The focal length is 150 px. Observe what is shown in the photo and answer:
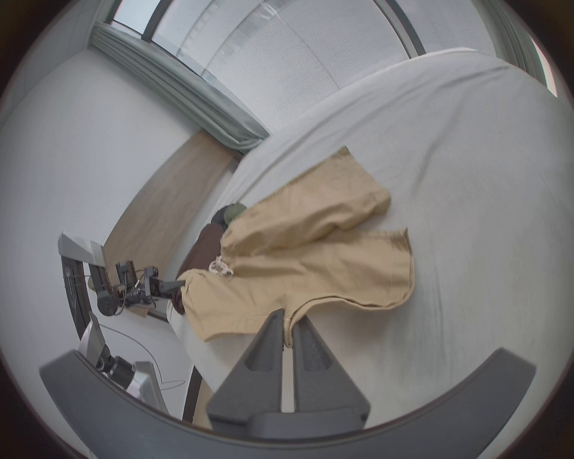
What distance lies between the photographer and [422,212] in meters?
0.168

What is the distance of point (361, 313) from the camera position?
6.47 inches

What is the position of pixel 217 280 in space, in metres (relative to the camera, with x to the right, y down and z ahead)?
(-0.159, 0.116, 0.328)

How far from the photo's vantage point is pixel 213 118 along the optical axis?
1021 millimetres

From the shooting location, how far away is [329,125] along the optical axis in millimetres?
509

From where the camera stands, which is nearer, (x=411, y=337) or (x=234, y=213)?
(x=411, y=337)

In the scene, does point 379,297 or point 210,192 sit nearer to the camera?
point 379,297

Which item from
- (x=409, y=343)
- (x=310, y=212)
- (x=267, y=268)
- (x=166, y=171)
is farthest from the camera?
(x=166, y=171)

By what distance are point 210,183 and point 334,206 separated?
1.141 metres

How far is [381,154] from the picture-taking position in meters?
0.268

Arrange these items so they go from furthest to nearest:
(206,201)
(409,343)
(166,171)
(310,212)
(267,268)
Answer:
(206,201) > (166,171) > (267,268) > (310,212) > (409,343)

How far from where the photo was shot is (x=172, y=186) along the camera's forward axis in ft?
2.924

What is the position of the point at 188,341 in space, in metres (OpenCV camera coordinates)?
(-0.318, 0.362, 0.385)

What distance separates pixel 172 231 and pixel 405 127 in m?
1.174

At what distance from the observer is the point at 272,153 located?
78.6cm

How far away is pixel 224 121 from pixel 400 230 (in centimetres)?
140.6

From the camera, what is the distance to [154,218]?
0.775 meters

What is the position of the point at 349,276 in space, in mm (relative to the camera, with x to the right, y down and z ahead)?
(84, 61, 192)

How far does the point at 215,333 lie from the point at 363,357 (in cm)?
22.7

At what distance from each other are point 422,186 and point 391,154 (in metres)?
0.108

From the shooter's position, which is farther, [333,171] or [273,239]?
[333,171]

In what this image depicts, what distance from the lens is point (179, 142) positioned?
3.229ft

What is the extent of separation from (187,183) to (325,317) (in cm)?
117.8
